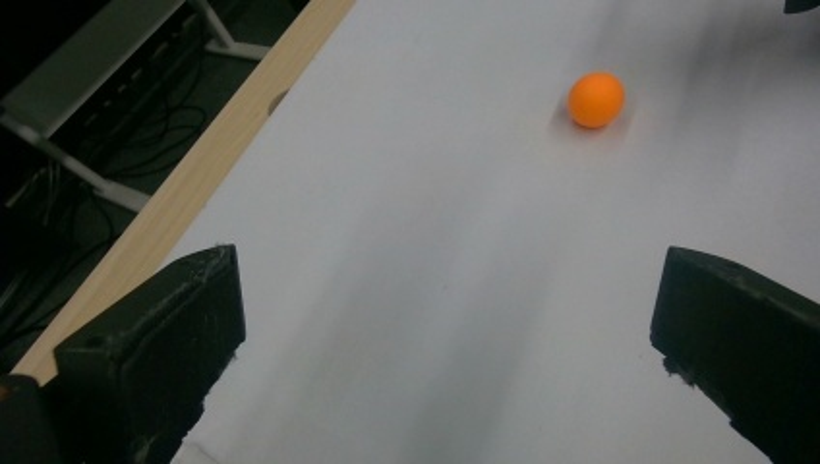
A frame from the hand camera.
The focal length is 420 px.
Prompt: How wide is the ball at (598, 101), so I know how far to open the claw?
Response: Probably around 3.9 cm.

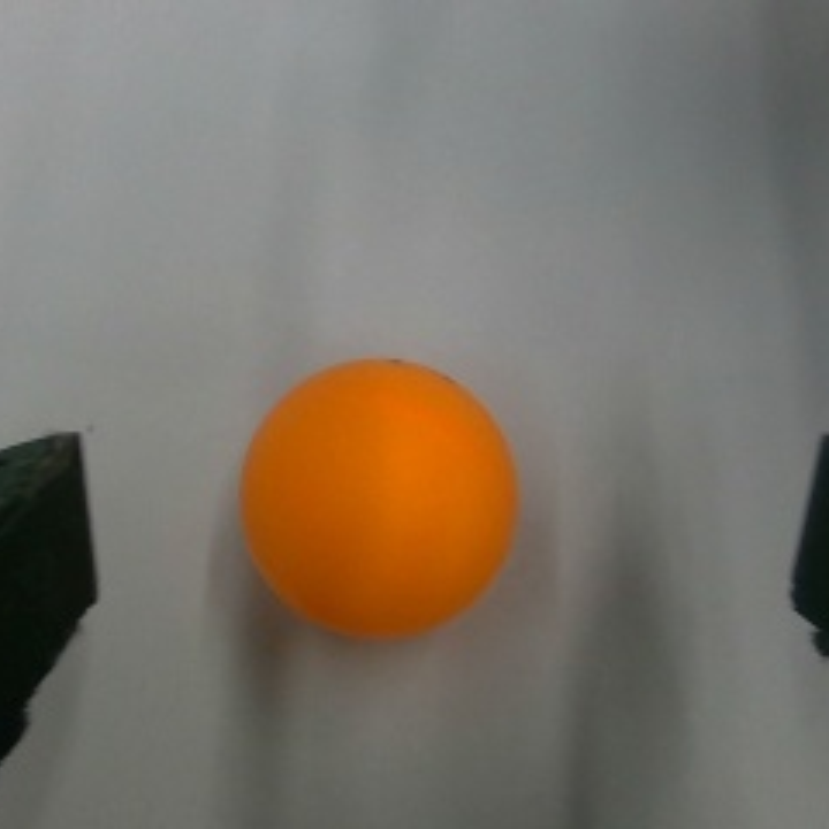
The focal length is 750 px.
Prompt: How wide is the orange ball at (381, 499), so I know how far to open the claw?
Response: Probably around 3.9 cm.

